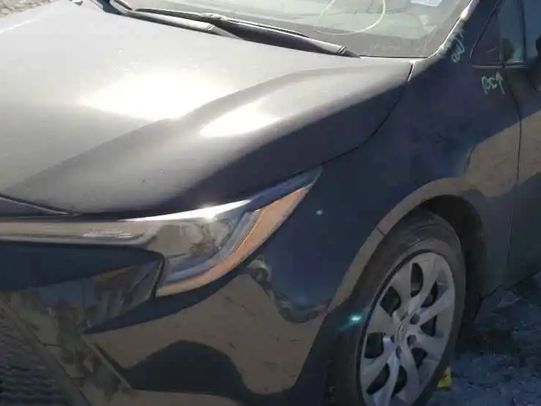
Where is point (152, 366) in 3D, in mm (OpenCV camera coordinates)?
(-281, 392, 2264)

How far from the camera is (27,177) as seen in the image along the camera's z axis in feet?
7.69

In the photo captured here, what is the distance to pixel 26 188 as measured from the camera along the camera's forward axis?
231cm

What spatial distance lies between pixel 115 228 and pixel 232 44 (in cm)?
100

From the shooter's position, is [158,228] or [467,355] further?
[467,355]

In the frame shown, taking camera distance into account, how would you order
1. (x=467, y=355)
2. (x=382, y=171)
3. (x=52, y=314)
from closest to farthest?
(x=52, y=314)
(x=382, y=171)
(x=467, y=355)

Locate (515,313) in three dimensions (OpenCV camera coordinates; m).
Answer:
(1.02, 0.46, 3.96)

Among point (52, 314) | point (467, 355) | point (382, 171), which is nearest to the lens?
point (52, 314)

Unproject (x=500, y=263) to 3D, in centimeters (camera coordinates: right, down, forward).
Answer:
(78, 21, 323)

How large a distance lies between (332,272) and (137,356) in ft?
1.81

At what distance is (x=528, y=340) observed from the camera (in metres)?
3.73

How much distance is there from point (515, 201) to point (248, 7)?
1122mm

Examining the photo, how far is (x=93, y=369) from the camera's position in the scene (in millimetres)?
2248

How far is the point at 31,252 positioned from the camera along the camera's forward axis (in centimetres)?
224

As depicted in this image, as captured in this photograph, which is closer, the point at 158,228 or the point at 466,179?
the point at 158,228

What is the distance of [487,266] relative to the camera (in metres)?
3.16

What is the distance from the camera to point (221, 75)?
2.76 m

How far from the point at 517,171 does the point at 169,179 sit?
1.37 meters

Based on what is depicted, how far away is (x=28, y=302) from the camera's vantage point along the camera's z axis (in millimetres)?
2216

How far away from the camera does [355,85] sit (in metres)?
2.71

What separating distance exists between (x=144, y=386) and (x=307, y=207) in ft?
1.97

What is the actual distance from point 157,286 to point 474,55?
1.35 m

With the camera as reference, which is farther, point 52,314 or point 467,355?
point 467,355
